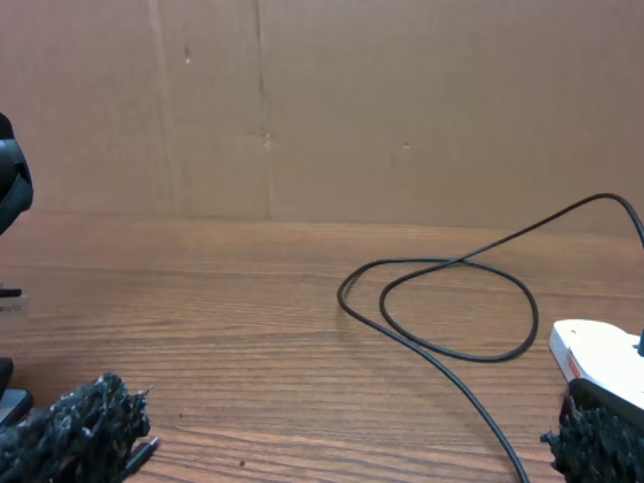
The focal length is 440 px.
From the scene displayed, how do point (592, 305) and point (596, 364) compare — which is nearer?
point (596, 364)

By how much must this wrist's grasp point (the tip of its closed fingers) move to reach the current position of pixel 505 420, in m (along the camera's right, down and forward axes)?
(0.128, 0.097, 0.214)

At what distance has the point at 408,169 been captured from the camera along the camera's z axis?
591mm

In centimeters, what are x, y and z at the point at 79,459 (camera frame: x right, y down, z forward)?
(-4.3, 3.9, 8.0)

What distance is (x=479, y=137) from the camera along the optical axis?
55.6 cm

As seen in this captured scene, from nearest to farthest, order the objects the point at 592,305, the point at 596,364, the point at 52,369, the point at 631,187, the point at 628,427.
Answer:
the point at 628,427 < the point at 596,364 < the point at 52,369 < the point at 592,305 < the point at 631,187

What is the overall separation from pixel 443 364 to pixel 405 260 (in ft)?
0.593

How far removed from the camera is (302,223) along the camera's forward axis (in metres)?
0.639

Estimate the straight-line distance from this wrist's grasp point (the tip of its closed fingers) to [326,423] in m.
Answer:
0.241

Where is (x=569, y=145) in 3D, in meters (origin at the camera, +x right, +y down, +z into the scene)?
(0.322, -0.125, 0.542)

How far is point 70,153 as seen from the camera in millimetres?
659

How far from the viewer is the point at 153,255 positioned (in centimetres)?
56.0

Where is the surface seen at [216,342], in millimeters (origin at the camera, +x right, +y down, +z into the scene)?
(-94, 92, 402)

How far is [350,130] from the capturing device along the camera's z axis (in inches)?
22.86

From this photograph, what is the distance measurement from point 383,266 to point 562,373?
229 mm

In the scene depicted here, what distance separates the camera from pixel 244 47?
556 millimetres

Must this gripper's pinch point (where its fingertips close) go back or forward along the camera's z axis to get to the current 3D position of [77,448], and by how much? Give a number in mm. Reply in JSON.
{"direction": "back", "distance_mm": 17}

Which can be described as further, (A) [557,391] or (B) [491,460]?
(A) [557,391]

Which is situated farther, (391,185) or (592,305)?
(391,185)

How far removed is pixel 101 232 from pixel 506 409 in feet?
1.837

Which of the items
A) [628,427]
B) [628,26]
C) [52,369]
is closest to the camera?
[628,427]

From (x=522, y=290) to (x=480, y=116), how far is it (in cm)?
23.1

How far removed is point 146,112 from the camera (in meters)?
0.613

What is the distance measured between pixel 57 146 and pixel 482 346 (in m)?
0.640

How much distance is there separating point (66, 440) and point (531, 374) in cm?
35.7

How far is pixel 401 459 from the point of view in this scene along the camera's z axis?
28.6 cm

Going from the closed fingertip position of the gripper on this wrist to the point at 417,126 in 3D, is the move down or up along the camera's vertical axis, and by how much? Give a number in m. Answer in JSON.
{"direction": "up", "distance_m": 0.185}
